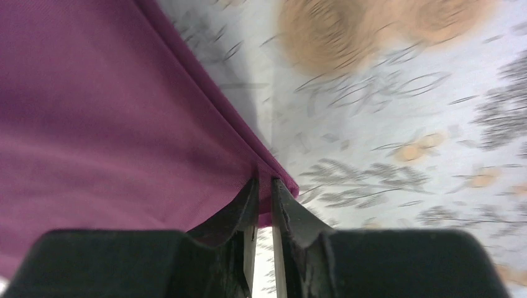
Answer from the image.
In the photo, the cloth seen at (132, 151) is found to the left of the gripper.
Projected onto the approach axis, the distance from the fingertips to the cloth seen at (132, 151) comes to 11 millimeters.
